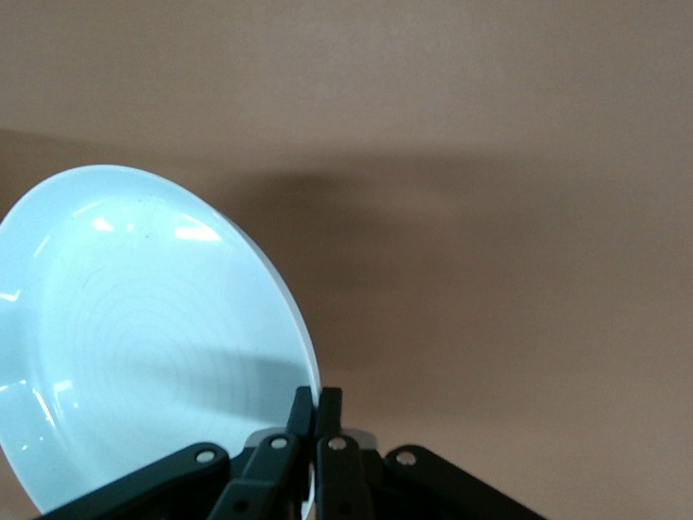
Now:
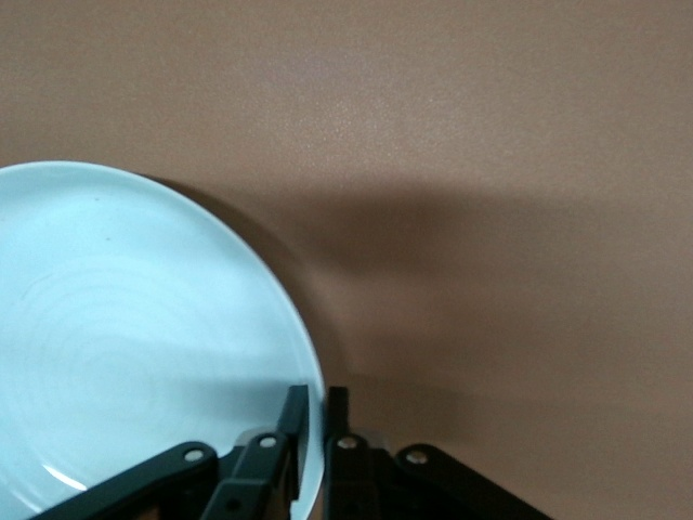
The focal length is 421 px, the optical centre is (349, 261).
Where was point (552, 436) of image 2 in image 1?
[470, 166]
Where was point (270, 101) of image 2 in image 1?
[323, 20]
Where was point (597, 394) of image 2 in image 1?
[487, 142]
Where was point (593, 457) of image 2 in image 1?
[490, 174]
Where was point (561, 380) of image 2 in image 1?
[470, 138]
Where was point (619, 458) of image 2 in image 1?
[502, 173]
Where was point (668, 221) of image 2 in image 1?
[507, 53]
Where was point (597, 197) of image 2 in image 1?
[475, 46]
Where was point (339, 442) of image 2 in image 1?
on the gripper
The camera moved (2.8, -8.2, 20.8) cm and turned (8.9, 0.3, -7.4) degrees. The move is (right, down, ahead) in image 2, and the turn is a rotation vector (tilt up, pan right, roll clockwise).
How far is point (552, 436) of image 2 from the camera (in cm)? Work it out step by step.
Same point in image 1: (470, 166)
Lens distortion: small
Corrected for the turn = (470, 166) rotated by (-8.9, -0.3, 7.4) degrees = (472, 249)
Shift in y = 249 - 436 = -187 px
Pixels from centre = 249 - 261 = -12 px
Depth = (focal length × move down - pixels from centre × move ahead) / shift = (421 × (-8.2) - (-12) × 20.8) / (-187) = (-3452.2 - (-249.6)) / (-187) = -3202.6 / (-187) = 17.1 cm
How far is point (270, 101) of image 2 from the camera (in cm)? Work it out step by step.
Same point in image 1: (323, 20)
Lens distortion: small
Corrected for the turn = (323, 20) rotated by (-8.9, -0.3, 7.4) degrees = (348, 99)
Shift in x = 348 - 270 = 78 px
Pixels from centre = 348 - 349 = -1 px
Depth = (focal length × move right - pixels from centre × move ahead) / shift = (421 × 2.8 - (-1) × 20.8) / 78 = (1178.8 - (-20.8)) / 78 = 1199.6 / 78 = 15.4 cm
